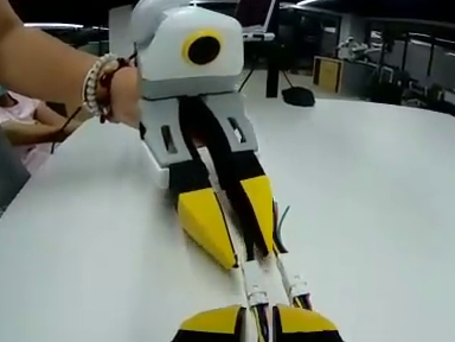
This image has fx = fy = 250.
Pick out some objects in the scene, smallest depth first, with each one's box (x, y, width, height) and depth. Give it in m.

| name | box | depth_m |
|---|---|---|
| beaded bracelet | [84, 53, 49, 69] | 0.183 |
| black computer mouse | [282, 87, 33, 20] | 0.511 |

